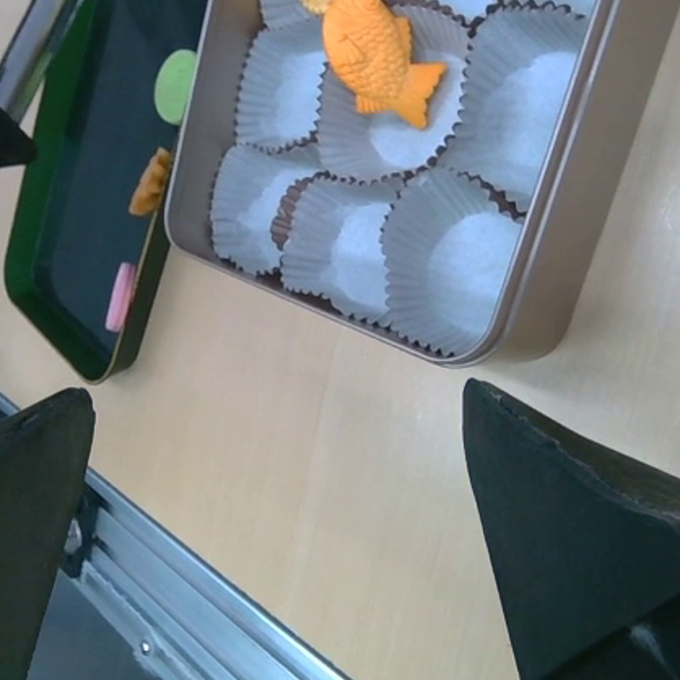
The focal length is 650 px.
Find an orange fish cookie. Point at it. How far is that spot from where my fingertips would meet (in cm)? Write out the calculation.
Where the fingertips would meet: pixel (275, 400), depth ≈ 14.9 cm
Orange fish cookie: pixel (368, 44), depth ≈ 26.1 cm
Forward = object depth - fingertip depth = 26.1 - 14.9 = 11.2 cm
Right of the fingertips ≈ 3.4 cm
Down from the fingertips ≈ -13.0 cm
Total distance = sqrt(forward^2 + right^2 + down^2) = sqrt(11.2^2 + 3.4^2 + (-13.0)^2) = 17.5 cm
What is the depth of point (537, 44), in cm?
24.0
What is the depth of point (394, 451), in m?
0.29
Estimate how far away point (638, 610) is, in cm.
7.2
